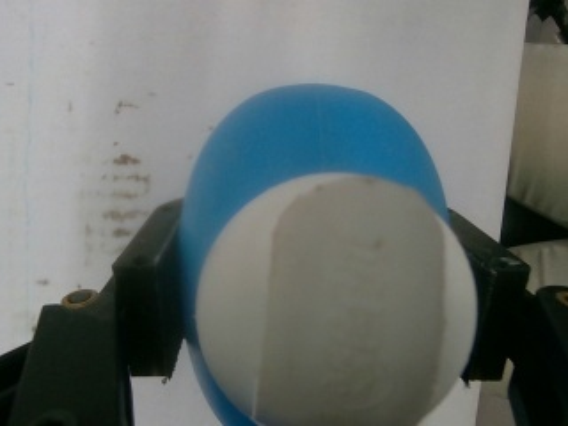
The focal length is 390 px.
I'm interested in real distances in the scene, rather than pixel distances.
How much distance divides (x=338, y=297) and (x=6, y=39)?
26.3 cm

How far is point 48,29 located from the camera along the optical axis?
221 mm

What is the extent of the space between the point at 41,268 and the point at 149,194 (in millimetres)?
84

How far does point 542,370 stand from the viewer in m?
0.069

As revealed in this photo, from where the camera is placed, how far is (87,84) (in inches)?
8.85

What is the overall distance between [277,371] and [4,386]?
0.156 ft

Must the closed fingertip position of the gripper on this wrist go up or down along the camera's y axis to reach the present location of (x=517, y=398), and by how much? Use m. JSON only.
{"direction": "down", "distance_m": 0.029}

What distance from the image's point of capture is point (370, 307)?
6.4 centimetres

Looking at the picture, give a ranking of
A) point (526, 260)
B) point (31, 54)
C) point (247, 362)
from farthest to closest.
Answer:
point (526, 260)
point (31, 54)
point (247, 362)

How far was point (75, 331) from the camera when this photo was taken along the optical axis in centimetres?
6.2

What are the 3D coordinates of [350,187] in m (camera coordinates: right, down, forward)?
(0.011, -0.004, 0.066)

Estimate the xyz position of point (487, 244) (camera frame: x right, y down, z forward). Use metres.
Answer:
(0.045, 0.007, 0.087)

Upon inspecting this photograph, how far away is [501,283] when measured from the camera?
7.7cm

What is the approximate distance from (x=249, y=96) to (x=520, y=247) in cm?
38.2

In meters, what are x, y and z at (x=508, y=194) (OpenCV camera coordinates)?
(0.249, -0.021, 0.440)

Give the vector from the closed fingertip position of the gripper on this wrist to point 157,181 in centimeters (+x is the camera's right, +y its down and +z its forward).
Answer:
(-8.2, -2.6, 11.9)

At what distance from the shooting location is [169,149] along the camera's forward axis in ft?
0.758

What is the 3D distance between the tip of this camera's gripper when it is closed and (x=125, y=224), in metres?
0.158

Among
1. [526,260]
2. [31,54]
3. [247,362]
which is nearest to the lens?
[247,362]

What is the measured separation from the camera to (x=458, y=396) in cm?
25.8

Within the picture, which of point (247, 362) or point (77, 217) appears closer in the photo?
point (247, 362)

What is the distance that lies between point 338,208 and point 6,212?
24.5 cm

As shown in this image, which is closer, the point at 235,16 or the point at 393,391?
the point at 393,391

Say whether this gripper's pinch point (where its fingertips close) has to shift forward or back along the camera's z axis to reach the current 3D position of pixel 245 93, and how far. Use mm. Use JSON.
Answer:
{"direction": "forward", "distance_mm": 118}

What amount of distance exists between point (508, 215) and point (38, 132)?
492 mm

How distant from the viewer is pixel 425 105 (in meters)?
0.239

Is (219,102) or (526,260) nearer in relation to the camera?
(219,102)
